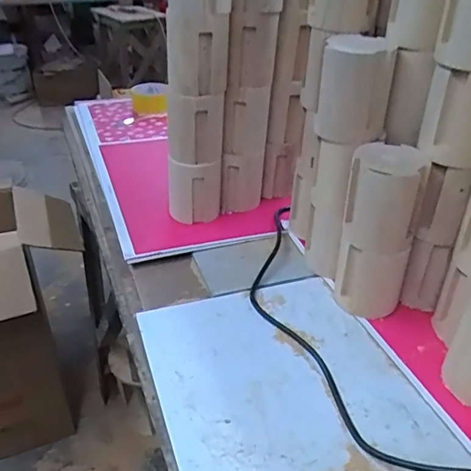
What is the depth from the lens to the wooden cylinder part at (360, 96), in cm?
56.2
